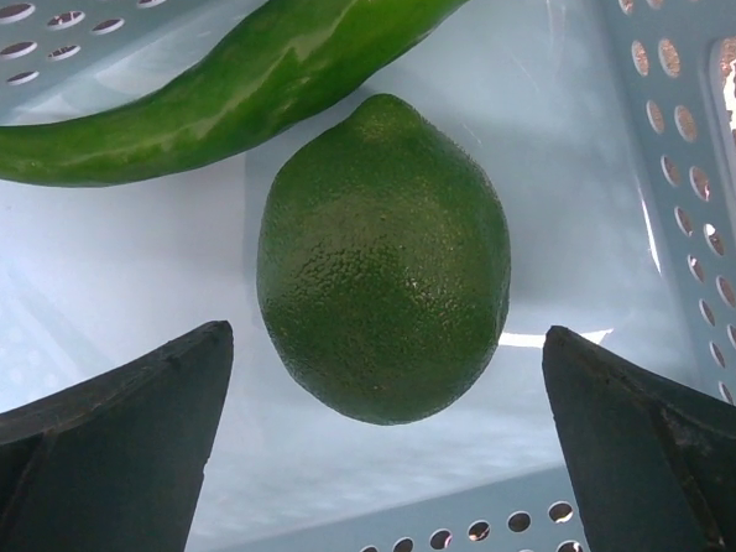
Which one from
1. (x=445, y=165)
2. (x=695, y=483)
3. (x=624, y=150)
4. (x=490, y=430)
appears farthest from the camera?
(x=490, y=430)

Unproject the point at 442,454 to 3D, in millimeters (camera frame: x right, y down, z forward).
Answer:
(29, 68, 202)

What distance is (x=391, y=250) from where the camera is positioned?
11.9cm

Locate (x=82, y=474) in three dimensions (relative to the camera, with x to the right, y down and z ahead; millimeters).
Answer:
(-42, 29, 80)

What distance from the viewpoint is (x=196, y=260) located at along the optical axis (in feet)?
0.61

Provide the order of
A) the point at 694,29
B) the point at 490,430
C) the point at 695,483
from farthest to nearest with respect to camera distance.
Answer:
the point at 490,430 > the point at 694,29 > the point at 695,483

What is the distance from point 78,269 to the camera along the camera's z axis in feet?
0.63

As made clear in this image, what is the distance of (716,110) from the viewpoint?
101 mm

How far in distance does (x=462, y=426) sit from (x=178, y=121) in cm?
13.9

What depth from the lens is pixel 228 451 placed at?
217 millimetres

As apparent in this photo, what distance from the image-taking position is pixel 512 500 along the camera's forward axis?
19.3 cm

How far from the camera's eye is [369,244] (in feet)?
0.39

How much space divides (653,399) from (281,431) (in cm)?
15.1

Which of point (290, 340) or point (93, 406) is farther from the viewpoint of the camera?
point (290, 340)

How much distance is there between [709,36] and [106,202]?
0.566 feet

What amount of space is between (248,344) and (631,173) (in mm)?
139

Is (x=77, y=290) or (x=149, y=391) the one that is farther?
(x=77, y=290)

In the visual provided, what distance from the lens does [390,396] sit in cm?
13.1

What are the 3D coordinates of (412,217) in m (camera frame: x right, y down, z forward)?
(0.010, -0.013, 0.119)

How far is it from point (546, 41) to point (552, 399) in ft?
0.32

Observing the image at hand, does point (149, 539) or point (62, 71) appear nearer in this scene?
point (149, 539)

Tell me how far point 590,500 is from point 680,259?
0.254ft

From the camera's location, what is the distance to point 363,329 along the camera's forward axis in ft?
0.41
